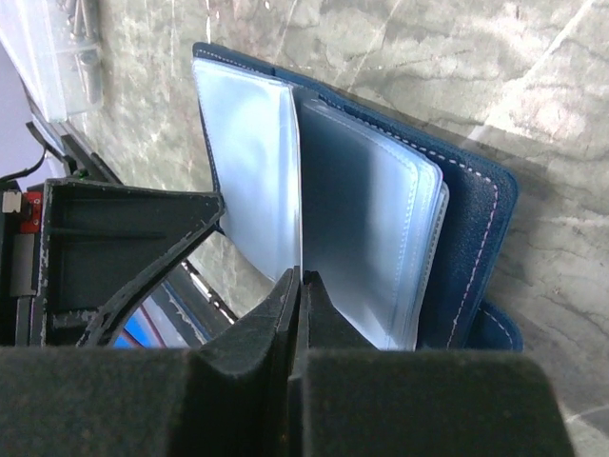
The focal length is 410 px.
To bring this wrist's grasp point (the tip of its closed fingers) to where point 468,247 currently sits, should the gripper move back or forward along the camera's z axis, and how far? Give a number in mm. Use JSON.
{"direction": "back", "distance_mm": 38}

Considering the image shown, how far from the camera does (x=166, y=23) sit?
215 millimetres

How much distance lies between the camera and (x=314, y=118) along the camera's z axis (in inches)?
5.57

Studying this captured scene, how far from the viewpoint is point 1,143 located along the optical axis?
0.647 meters

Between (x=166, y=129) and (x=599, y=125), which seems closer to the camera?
(x=599, y=125)

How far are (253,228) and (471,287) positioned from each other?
0.121 meters

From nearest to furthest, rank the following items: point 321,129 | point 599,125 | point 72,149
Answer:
1. point 599,125
2. point 321,129
3. point 72,149

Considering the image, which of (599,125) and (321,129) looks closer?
(599,125)

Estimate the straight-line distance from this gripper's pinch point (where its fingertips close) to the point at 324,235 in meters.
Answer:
0.020

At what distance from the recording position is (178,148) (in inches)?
10.36

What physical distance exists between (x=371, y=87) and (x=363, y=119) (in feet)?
0.033

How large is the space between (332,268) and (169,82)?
0.153 m

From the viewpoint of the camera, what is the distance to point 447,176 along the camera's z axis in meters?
0.110

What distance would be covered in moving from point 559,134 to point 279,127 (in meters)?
0.098

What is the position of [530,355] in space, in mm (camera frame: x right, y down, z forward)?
(66, 37, 118)

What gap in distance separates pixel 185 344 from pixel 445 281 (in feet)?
1.195

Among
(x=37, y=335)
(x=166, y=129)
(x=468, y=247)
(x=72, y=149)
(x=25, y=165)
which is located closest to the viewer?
(x=468, y=247)

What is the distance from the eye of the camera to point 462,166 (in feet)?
0.347

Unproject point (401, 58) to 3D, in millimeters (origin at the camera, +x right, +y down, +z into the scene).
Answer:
(27, -48, 115)

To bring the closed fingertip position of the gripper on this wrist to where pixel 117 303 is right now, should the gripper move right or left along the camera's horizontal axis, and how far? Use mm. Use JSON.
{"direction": "left", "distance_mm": 84}

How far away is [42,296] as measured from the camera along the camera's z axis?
0.178 m

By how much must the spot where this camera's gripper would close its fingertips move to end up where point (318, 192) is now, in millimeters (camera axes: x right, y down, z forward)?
(6, -31, 5)

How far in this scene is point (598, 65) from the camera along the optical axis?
80 mm

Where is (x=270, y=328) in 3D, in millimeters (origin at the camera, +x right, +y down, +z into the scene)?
(-7, 22, 89)

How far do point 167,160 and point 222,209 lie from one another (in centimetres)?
9.0

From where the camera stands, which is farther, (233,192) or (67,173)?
(67,173)

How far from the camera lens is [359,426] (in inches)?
1.16
